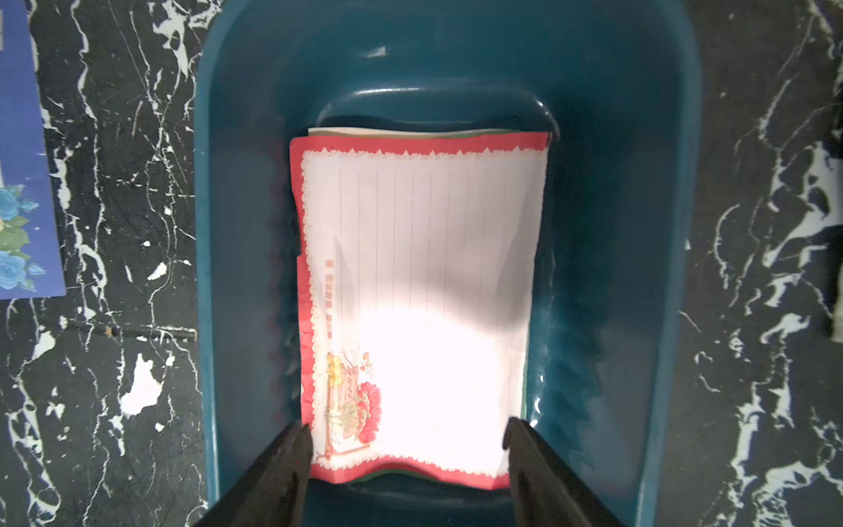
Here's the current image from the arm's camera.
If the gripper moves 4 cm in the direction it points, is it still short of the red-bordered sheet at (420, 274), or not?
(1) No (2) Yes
2
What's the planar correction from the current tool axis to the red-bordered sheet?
Right 0.4 cm, then up 1.7 cm.
